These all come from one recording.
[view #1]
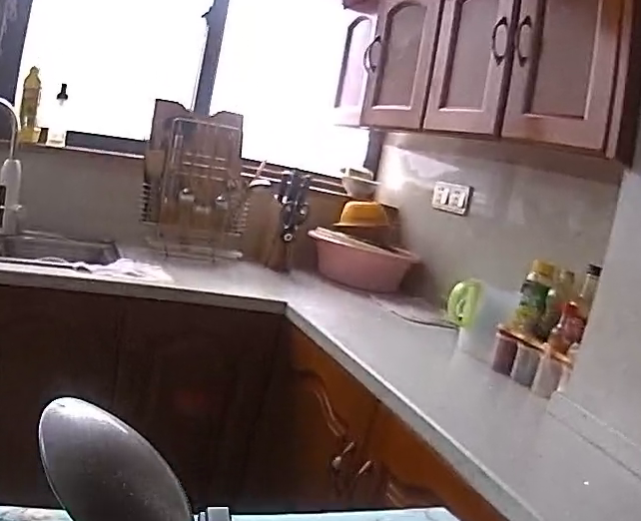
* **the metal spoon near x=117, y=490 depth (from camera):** 0.08 metres
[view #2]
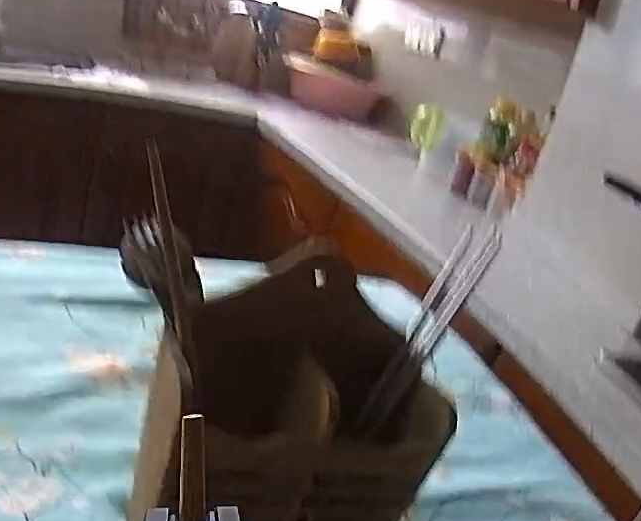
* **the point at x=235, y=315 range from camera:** 0.30 metres
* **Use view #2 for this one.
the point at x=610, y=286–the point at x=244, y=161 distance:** 0.89 metres
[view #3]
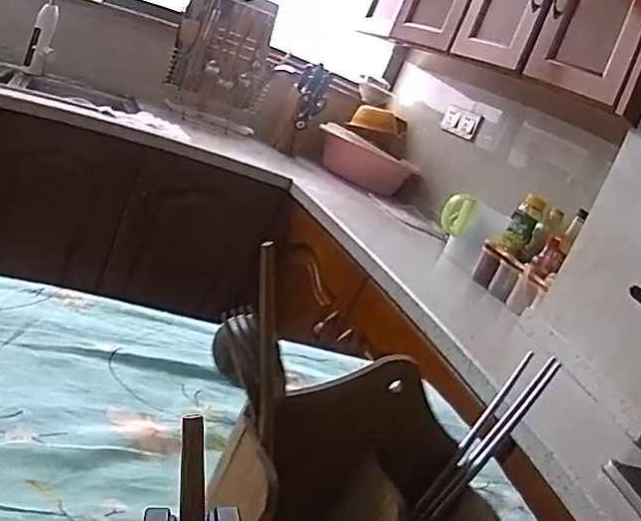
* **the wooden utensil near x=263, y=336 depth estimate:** 0.28 metres
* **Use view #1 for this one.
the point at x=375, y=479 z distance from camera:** 0.95 metres
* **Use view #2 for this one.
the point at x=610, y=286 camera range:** 0.93 metres
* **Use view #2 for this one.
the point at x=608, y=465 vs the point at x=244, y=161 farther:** The point at x=244, y=161
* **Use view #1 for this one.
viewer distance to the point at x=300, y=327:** 1.30 metres
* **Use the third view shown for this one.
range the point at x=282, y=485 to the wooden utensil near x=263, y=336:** 0.09 metres
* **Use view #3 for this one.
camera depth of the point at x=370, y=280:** 1.10 metres
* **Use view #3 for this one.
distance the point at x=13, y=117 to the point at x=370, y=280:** 0.80 metres
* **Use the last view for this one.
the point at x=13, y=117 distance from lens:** 1.16 metres
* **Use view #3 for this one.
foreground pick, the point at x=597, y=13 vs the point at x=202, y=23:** The point at x=597, y=13
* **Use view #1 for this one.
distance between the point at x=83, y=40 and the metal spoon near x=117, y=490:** 1.96 metres
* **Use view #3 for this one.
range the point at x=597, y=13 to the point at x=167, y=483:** 1.20 metres
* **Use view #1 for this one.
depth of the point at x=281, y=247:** 1.75 metres
